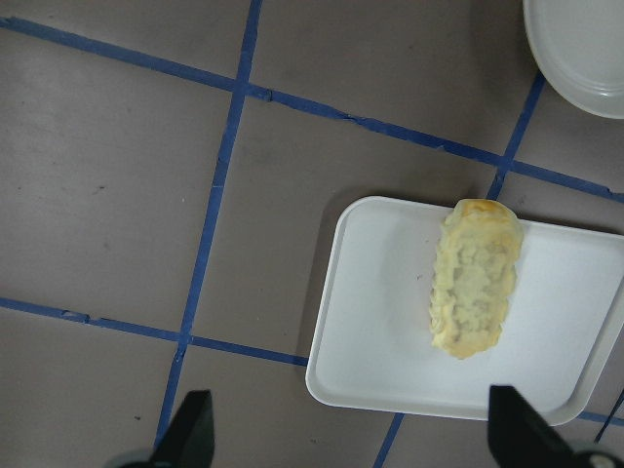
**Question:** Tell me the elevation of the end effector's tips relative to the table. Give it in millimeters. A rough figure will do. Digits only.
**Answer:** 250

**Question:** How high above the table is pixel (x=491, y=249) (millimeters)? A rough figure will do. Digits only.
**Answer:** 51

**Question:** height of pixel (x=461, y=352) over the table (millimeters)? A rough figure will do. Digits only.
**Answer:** 35

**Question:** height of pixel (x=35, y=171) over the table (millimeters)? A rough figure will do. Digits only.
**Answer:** 0

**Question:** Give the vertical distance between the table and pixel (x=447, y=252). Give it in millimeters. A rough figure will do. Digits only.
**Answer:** 42

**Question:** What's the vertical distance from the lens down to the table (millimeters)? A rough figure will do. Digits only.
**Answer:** 382

